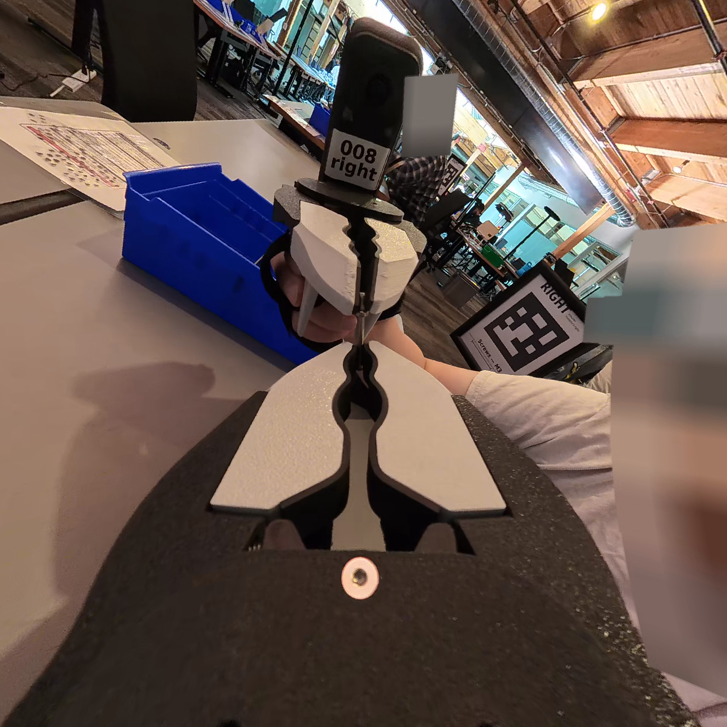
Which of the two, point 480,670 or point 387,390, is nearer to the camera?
point 480,670

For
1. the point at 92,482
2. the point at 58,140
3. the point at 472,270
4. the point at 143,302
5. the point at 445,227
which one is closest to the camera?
the point at 92,482

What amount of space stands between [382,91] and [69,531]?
0.337 meters

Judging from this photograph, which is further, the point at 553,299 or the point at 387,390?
the point at 553,299

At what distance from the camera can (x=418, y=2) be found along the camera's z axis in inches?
172.74

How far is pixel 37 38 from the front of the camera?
6.652 feet

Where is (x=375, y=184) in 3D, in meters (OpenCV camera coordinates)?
(0.009, -0.130, 0.220)

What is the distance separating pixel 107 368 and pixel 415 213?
215.0 cm

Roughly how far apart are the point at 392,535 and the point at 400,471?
0.316 meters

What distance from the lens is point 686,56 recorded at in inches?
115.24

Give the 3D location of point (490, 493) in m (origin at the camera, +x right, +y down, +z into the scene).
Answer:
(0.028, 0.028, 0.067)

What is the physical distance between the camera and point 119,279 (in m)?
0.352

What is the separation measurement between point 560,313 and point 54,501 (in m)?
0.898

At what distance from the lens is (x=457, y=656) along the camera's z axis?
0.042 metres

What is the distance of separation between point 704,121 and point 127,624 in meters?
6.462

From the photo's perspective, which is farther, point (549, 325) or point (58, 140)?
point (549, 325)

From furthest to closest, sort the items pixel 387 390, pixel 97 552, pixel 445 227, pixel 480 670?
pixel 445 227, pixel 97 552, pixel 387 390, pixel 480 670

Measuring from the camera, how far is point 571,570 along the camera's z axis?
0.179ft

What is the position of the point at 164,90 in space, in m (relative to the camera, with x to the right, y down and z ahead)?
(-0.632, -0.873, 0.975)

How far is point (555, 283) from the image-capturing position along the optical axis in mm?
751

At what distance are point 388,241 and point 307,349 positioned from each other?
0.294 meters

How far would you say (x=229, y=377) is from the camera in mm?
362

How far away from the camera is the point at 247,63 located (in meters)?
4.328
